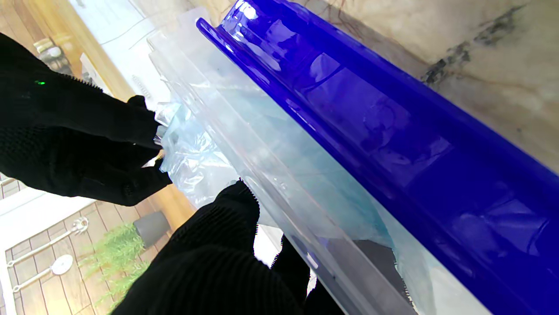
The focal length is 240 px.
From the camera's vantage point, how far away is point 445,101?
0.239 ft

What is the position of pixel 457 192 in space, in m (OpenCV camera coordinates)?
(0.053, 0.008, 0.068)

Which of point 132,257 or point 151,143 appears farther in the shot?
point 132,257

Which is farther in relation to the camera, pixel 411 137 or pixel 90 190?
pixel 90 190

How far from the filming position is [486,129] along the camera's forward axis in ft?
0.22

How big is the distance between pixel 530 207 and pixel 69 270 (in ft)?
1.75

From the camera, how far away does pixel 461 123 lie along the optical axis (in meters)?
0.07

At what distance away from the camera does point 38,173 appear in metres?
0.14

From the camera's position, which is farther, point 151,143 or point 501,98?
point 151,143

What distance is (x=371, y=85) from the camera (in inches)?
3.27

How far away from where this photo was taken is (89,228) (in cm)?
41.6

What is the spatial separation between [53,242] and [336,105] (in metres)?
0.53

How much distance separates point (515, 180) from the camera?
0.206 feet

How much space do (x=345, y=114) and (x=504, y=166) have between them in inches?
1.84

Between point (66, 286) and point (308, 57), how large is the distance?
1.613 ft

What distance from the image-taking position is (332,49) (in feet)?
0.30

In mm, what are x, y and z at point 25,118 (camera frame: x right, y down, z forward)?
(-127, -24, 121)

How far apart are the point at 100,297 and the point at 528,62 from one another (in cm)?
50.1

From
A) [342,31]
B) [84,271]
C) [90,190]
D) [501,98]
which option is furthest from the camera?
[84,271]

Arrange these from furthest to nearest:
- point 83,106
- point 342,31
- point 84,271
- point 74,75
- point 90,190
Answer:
1. point 74,75
2. point 84,271
3. point 90,190
4. point 83,106
5. point 342,31

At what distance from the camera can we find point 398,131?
77 mm

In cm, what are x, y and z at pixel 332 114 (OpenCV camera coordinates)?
(2.2, -1.9, 8.8)

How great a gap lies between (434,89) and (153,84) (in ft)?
1.89
